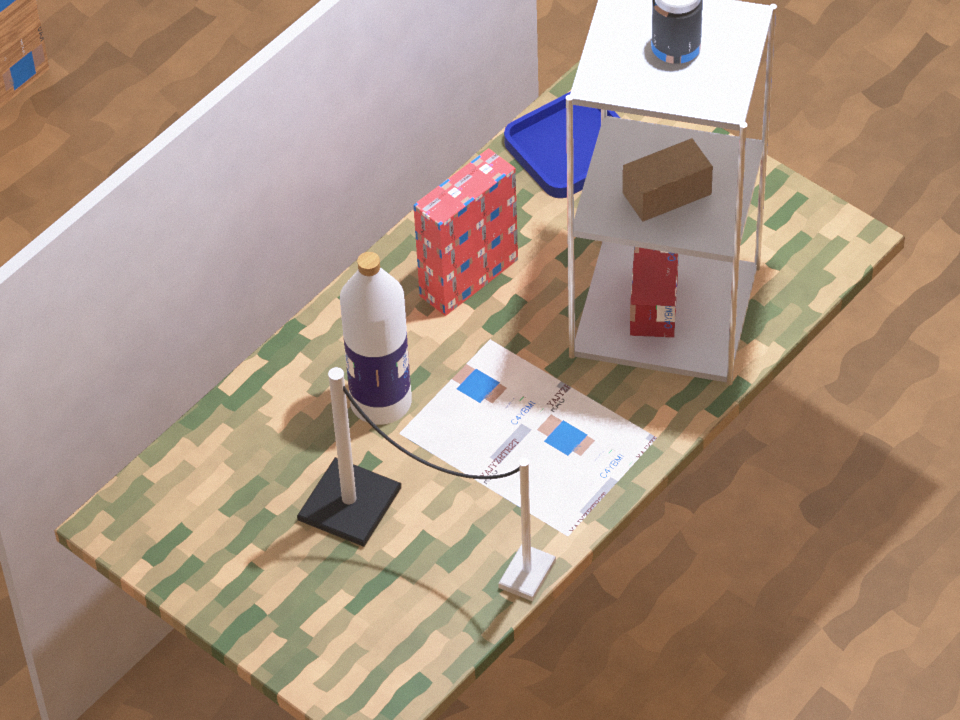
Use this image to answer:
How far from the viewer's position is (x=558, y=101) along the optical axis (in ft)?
15.930

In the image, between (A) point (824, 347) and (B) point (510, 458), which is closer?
(B) point (510, 458)

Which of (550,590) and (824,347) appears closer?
(550,590)

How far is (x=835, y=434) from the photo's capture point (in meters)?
5.318

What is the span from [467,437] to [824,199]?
68.3 centimetres

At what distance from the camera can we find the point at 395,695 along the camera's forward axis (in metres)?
4.240

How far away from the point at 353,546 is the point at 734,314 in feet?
2.022

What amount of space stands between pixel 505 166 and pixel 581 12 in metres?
1.454

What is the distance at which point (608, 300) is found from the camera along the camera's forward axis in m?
4.628

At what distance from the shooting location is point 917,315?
5469 millimetres

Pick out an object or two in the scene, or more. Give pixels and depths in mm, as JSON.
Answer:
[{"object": "box", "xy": [466, 231], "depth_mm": 4537}]

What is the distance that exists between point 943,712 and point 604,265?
3.051 ft

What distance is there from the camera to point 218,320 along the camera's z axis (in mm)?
4723

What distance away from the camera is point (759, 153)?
4.439m

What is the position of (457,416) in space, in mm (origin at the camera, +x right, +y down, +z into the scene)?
(-32, 80, 4522)

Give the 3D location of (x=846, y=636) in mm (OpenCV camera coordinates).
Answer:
(583, 440, 5072)

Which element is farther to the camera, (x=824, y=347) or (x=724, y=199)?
(x=824, y=347)

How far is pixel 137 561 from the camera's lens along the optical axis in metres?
4.385
